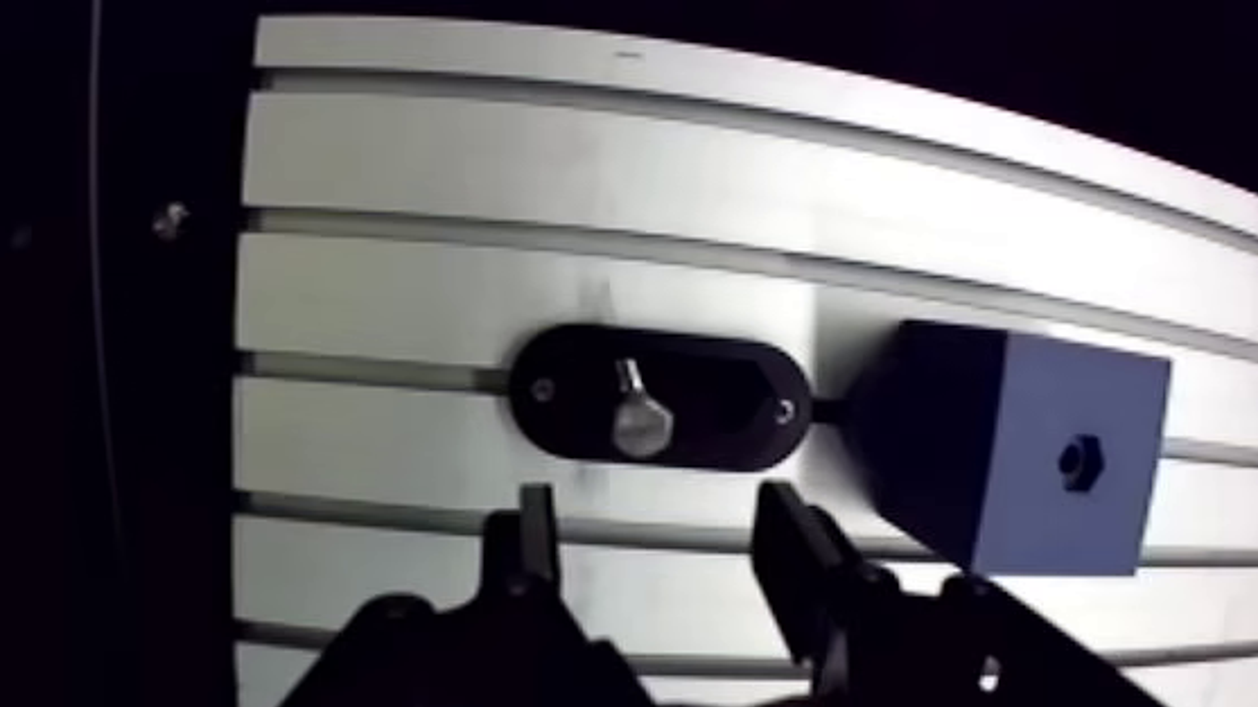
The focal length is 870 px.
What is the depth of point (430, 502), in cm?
29.8
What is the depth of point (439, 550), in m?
0.302
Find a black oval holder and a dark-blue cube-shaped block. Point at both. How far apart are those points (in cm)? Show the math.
Black oval holder: at (730, 385), depth ≈ 28.2 cm
Dark-blue cube-shaped block: at (1003, 423), depth ≈ 22.5 cm
Offset across the image ≈ 7.3 cm
Depth offset = 28.2 - 22.5 = 5.7 cm
Distance = √(offset across the image² + depth offset²) = √(7.3² + 5.7²) = 9.3 cm
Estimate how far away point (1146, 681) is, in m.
0.316
